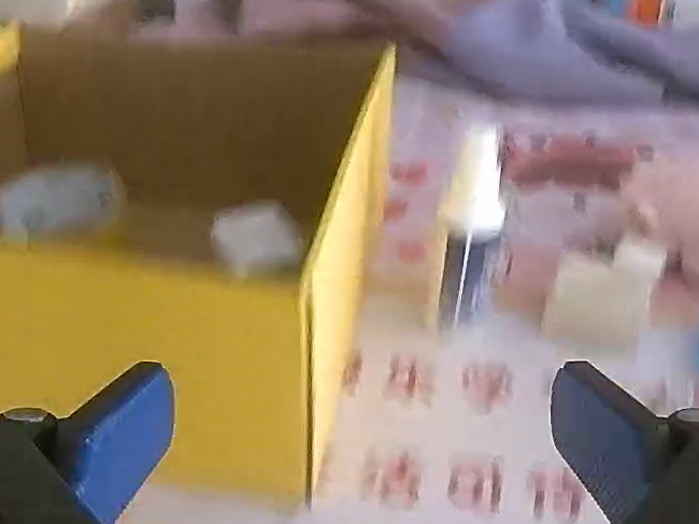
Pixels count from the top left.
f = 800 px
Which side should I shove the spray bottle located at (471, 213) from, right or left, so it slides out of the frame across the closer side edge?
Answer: left
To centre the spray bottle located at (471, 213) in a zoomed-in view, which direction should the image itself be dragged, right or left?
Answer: left
